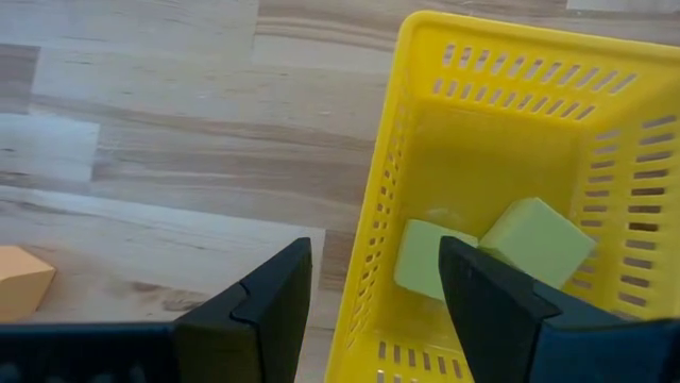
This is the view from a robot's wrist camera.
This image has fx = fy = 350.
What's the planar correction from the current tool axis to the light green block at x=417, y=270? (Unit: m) 0.020 right and 0.029 down
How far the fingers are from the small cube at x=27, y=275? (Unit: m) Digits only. 0.201
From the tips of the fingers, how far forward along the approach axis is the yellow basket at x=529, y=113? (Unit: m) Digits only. 0.082
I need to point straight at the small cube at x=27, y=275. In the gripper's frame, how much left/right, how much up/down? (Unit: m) 0.184 left and 0.051 down
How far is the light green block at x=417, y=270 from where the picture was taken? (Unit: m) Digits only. 0.150
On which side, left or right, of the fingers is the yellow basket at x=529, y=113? right
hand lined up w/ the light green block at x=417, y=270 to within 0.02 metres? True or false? False
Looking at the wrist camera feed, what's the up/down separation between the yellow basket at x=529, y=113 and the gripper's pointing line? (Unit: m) 0.032 up
